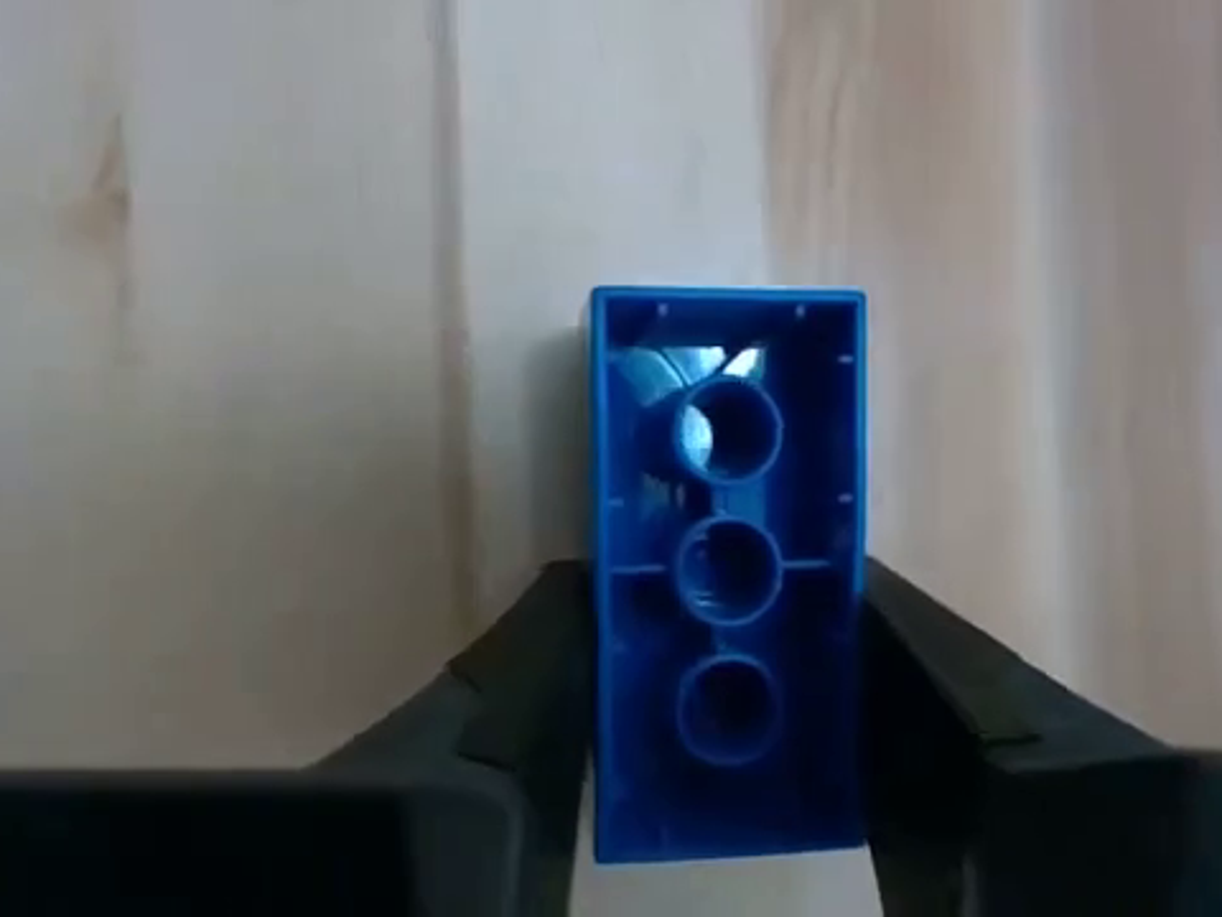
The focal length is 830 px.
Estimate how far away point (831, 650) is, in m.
0.09
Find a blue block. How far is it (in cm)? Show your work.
Position in the image: (731, 444)
Opposite edges: (727, 292), (734, 855)
Apparent size = sqrt((734 - 727)^2 + (855 - 292)^2) = 563 px
Actual size: about 6.1 cm
Distance = focal length * actual size / apparent size = 830 * 6.1 / 563 = 9.0 cm
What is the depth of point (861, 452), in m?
0.09
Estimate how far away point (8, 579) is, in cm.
10.5
